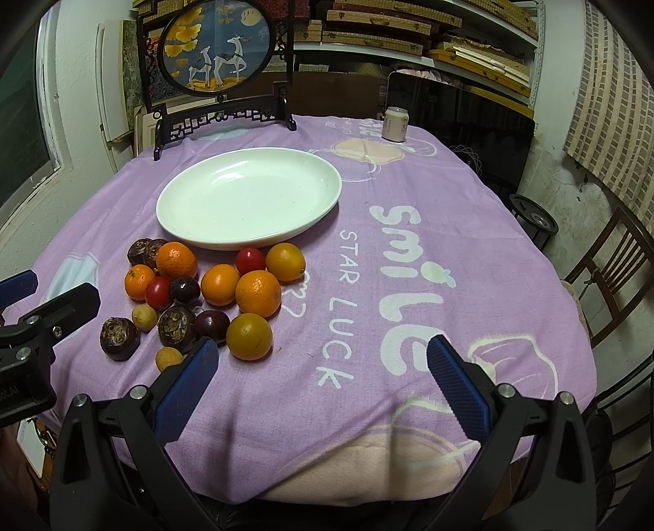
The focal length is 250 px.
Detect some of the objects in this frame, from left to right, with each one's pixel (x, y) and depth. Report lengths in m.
1. brown water chestnut: [119, 338]; 0.156 m
2. brown water chestnut: [135, 253]; 0.231 m
3. orange fruit: [137, 279]; 0.200 m
4. small yellow fruit: [144, 317]; 0.179 m
5. brown water chestnut: [152, 248]; 0.228 m
6. red cherry tomato: [157, 296]; 0.193 m
7. small yellow fruit: [166, 357]; 0.154 m
8. orange fruit: [174, 259]; 0.207 m
9. brown water chestnut: [176, 329]; 0.173 m
10. orange fruit: [218, 285]; 0.203 m
11. red cherry tomato: [248, 259]; 0.225 m
12. orange fruit: [249, 337]; 0.168 m
13. orange fruit: [258, 292]; 0.195 m
14. white oval plate: [260, 197]; 0.336 m
15. orange fruit: [285, 261]; 0.225 m
16. beverage can: [395, 124]; 0.548 m
17. black flat-screen television: [494, 138]; 1.077 m

